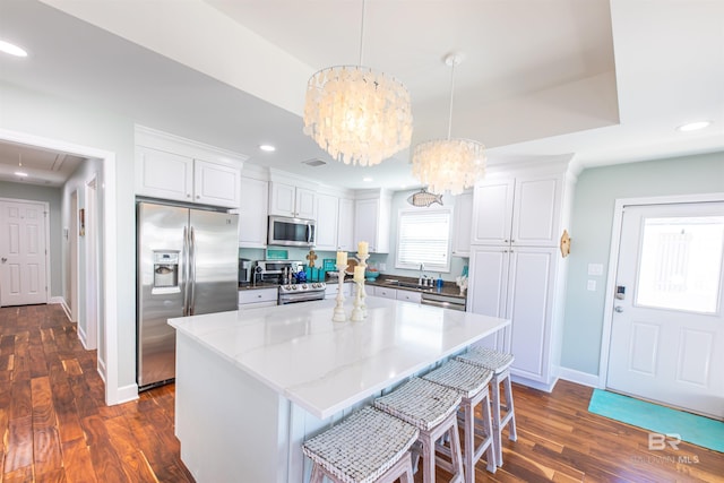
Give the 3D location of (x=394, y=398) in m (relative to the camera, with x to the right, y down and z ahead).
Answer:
(0.16, 0.80, 1.52)

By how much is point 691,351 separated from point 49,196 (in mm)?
10253

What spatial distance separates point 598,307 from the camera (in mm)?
3324

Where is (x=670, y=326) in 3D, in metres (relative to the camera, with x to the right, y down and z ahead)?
(3.05, 0.84, 2.96)

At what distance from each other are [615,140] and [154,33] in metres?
3.38

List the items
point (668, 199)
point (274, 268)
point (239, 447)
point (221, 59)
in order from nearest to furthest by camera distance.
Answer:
point (239, 447), point (221, 59), point (668, 199), point (274, 268)

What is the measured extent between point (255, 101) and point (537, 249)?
3.01 m

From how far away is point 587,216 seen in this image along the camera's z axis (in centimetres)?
339

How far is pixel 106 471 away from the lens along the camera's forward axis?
1839 millimetres

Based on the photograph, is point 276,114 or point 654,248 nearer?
point 276,114

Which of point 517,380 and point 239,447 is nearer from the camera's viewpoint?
point 239,447

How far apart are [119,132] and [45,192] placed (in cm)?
566

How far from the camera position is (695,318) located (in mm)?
2848

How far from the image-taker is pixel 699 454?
7.39ft

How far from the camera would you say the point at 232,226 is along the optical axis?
128 inches

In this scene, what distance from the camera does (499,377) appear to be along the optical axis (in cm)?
212

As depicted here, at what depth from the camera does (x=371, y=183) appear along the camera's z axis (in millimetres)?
4617

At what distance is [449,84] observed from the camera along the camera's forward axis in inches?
97.4

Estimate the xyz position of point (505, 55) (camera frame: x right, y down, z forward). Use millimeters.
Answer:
(996, -1291, 2080)

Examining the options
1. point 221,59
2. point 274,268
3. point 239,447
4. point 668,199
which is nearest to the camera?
point 239,447

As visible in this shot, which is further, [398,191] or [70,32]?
[398,191]

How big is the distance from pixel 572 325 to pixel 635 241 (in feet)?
3.64

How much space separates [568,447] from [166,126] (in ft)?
13.7
